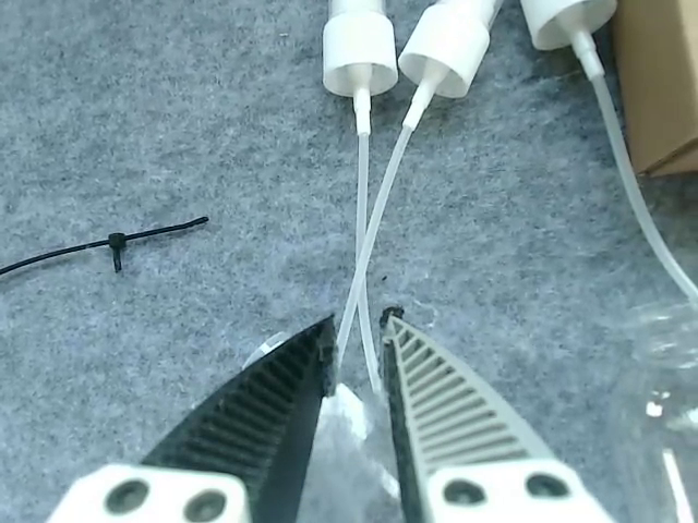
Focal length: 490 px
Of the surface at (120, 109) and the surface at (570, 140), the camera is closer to the surface at (570, 140).
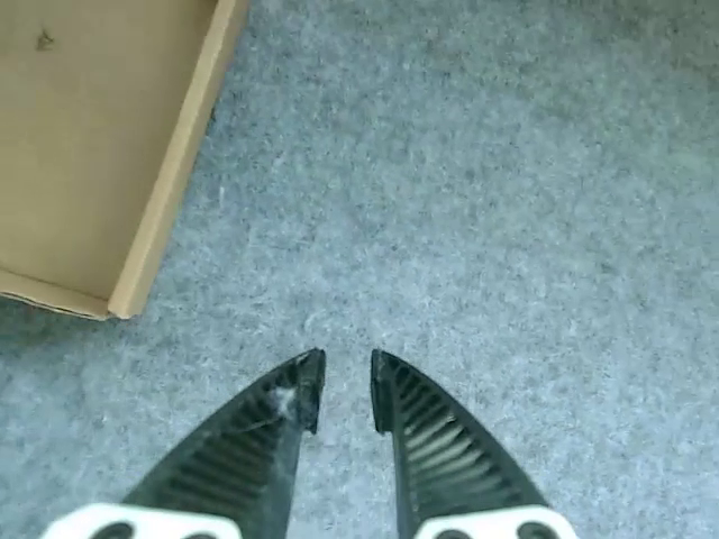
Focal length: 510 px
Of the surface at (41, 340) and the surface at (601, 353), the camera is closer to the surface at (41, 340).
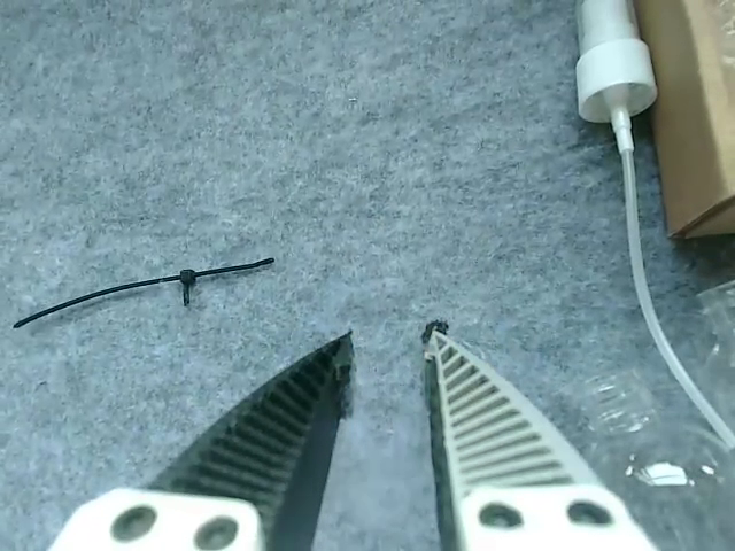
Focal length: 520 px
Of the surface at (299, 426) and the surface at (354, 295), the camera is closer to the surface at (299, 426).
